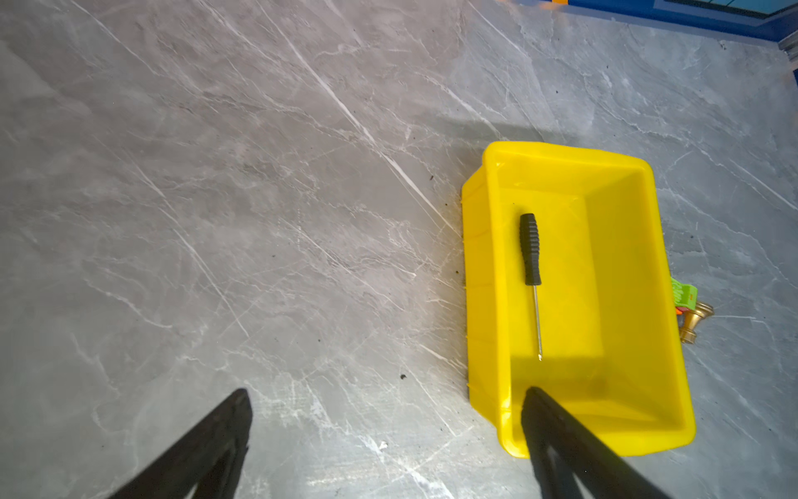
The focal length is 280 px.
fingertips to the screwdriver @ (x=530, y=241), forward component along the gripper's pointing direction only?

211 mm

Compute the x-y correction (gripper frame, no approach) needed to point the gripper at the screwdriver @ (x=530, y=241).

149 mm right and 46 mm down

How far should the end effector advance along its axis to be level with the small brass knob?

194 mm

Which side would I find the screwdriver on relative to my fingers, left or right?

Right

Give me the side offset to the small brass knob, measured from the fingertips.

353 mm right

